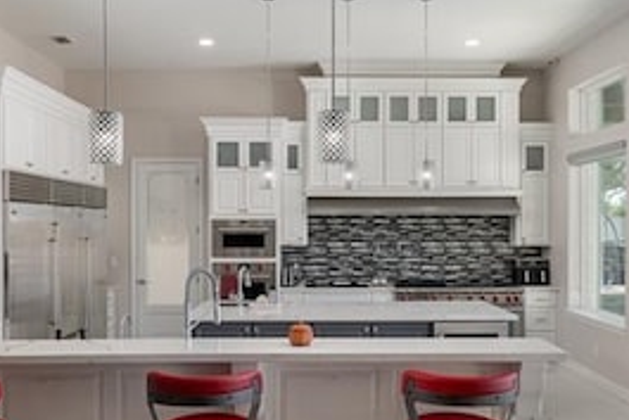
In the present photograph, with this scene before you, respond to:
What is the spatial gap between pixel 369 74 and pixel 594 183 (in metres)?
2.44

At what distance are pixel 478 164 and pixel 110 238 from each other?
3.84m

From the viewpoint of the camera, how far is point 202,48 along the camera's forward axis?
299 inches

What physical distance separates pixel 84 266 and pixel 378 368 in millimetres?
4541

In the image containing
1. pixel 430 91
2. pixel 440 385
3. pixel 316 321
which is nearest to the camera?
pixel 440 385

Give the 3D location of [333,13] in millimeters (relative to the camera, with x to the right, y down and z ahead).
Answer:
(148, -1479, 6182)

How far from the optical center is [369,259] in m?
8.43

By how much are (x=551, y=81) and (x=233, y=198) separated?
3.51 m

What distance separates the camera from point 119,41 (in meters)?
7.41

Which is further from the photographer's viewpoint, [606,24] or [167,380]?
[606,24]

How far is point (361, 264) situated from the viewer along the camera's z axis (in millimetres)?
8432

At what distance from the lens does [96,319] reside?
788 cm

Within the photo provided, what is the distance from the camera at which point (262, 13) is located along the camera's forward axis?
20.8 feet

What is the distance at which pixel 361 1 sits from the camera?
19.7 feet

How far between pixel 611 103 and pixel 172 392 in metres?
5.48

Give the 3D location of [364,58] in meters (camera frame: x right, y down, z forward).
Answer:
(0.49, -1.46, 7.90)

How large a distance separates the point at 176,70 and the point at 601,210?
4494 millimetres

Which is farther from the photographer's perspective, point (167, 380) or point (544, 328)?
point (544, 328)

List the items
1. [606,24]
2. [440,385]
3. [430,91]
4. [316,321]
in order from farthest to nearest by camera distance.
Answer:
[430,91] > [606,24] > [316,321] > [440,385]

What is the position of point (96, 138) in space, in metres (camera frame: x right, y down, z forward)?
(-1.00, -0.32, 3.78)

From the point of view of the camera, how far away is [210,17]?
651cm

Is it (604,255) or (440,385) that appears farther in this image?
(604,255)

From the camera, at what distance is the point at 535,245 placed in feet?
27.2
